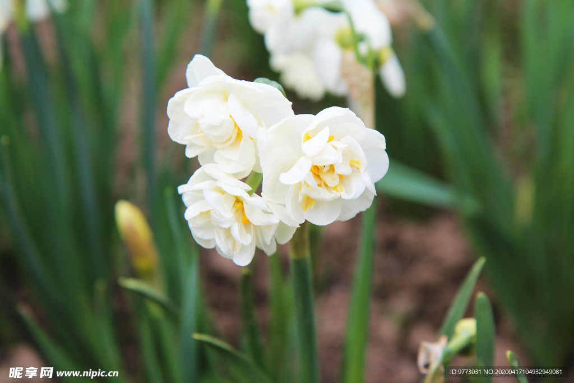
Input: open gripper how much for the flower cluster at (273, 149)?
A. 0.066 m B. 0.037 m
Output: A
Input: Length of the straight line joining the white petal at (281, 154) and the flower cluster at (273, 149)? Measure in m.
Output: 0.003 m
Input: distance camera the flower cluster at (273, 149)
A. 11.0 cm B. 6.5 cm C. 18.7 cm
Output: C
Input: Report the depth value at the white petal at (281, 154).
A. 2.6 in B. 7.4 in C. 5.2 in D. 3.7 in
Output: B
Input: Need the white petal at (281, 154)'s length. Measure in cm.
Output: 2.6 cm
